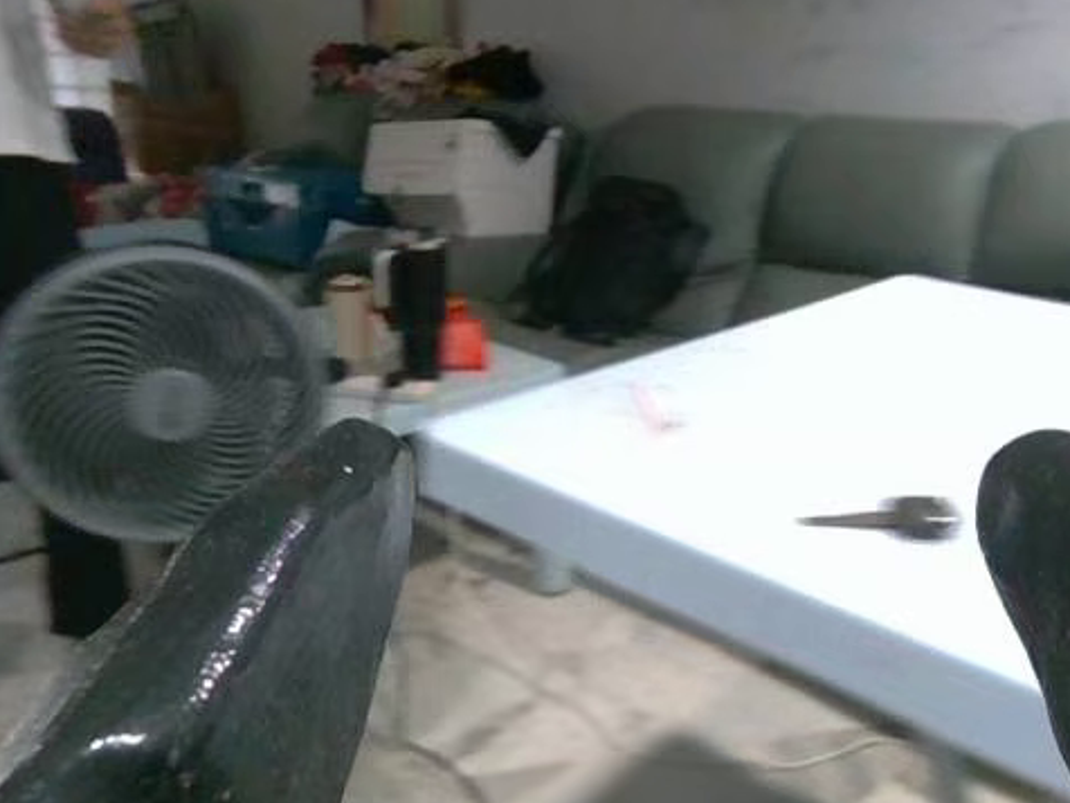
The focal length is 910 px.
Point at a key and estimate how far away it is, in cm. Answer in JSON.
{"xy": [918, 516], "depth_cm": 44.1}
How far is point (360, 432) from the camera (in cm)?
9.2
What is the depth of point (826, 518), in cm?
45.0
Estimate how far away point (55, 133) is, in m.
1.112
